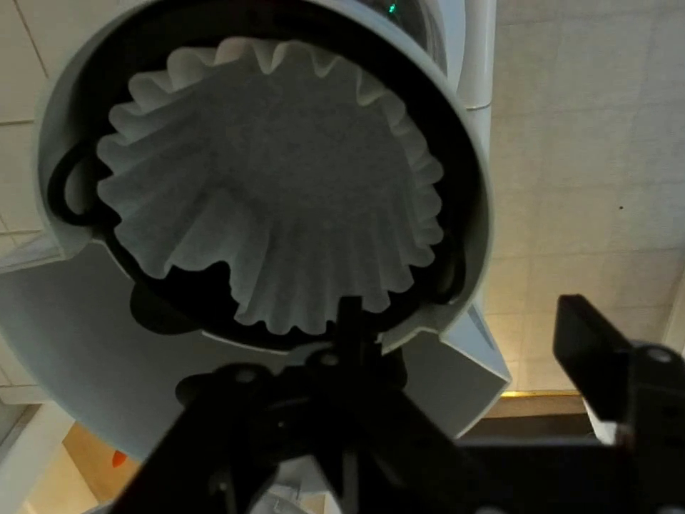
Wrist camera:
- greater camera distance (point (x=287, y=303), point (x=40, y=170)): point (x=287, y=303)
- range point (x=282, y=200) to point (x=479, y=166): 114 mm
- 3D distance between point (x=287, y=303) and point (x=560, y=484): 153 mm
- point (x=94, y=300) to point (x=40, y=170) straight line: 70 mm
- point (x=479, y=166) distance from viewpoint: 154 mm
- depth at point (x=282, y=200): 245 mm
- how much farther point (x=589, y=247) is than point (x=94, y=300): 1333 mm
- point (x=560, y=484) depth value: 84 mm
